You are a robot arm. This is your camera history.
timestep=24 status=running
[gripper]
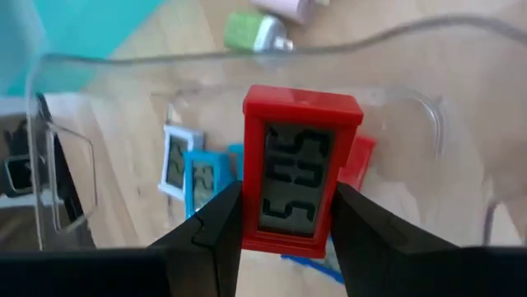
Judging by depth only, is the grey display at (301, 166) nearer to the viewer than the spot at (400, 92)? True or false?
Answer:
True.
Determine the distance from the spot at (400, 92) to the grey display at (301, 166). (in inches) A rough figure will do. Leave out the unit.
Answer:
5
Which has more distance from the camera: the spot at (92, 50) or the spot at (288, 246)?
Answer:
spot at (92, 50)
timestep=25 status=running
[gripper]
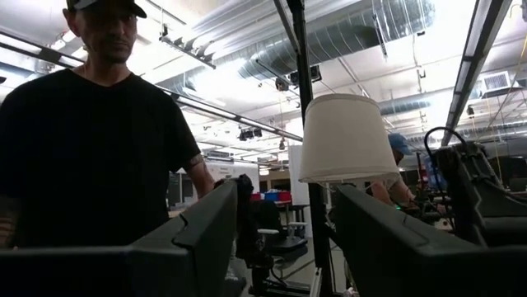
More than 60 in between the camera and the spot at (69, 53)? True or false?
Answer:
True.
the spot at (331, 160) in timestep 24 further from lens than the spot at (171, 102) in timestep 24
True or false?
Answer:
False.
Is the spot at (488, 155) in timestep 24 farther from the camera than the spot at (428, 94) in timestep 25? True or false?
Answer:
False.
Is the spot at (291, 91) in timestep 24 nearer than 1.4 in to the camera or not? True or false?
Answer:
False.
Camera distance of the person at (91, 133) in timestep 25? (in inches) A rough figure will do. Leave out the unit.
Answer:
25
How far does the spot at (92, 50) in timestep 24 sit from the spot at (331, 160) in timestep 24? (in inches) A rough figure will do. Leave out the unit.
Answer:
12
